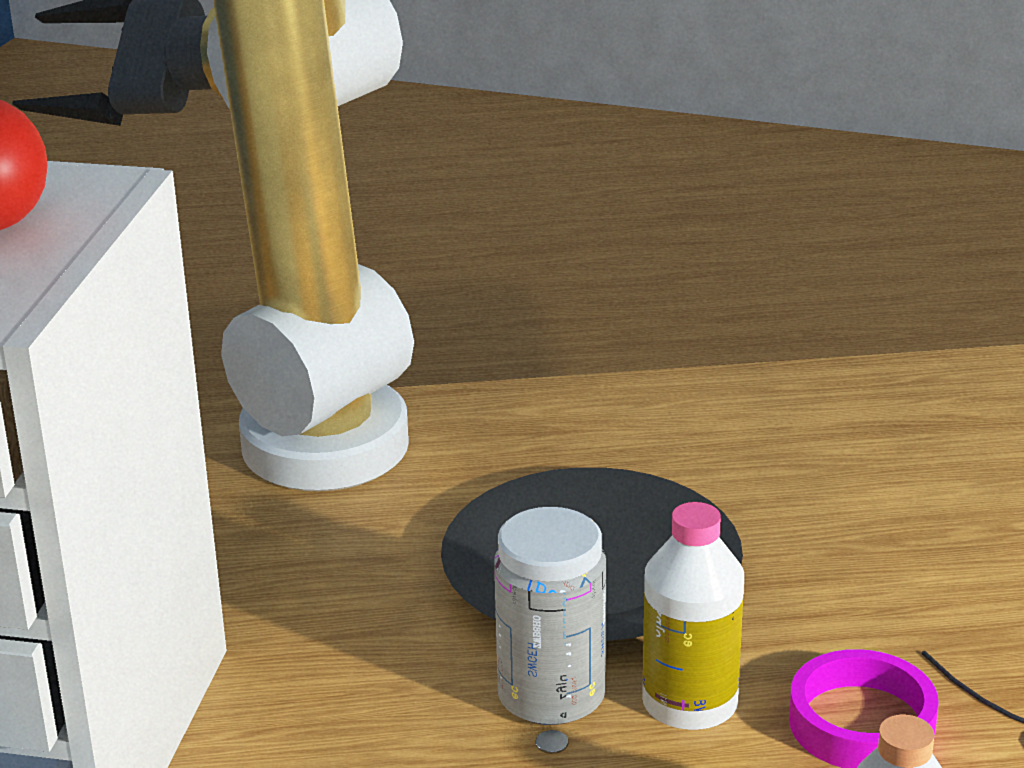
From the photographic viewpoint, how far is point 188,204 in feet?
13.71

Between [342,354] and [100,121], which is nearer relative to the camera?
[342,354]

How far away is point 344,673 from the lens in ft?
4.45

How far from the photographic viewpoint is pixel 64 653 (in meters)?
1.11

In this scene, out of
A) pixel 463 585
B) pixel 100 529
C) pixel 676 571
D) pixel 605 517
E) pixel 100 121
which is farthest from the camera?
pixel 100 121

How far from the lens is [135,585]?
1193 millimetres

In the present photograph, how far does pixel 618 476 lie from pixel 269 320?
28.9cm

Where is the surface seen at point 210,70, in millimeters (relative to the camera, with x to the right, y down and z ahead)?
(-230, -239, 1535)

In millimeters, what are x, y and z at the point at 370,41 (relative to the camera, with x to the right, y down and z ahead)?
(-107, -259, 1517)

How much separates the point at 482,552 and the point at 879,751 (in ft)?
1.36

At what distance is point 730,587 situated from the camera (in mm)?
1256

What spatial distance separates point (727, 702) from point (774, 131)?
327.4 cm

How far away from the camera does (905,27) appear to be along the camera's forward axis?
429.0 cm

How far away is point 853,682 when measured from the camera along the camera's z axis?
4.374 ft

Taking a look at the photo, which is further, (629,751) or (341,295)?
(341,295)

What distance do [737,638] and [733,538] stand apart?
0.18m

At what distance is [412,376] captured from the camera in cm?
354.4

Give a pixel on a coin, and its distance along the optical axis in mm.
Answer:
(552,741), 1289 mm
